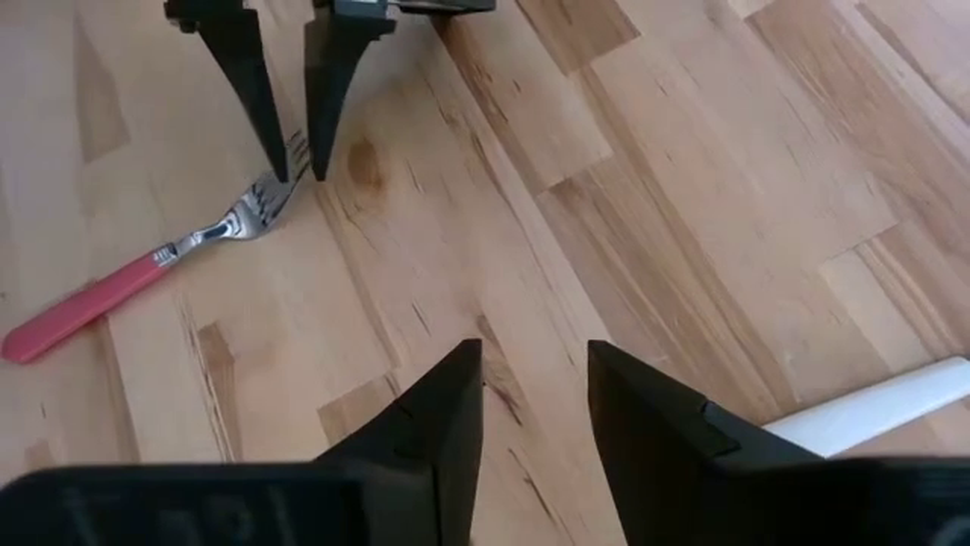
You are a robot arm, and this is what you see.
Question: Tell me the sideways offset of the fork located at (250,219) relative to the end effector.
Answer: left by 5.3 inches

Question: how far to the pink handle located at (41,332) from the fingertips
Answer: 11.1 inches

Question: What's the distance to the fork located at (250,219) from the camera position?
Answer: 9.7 inches

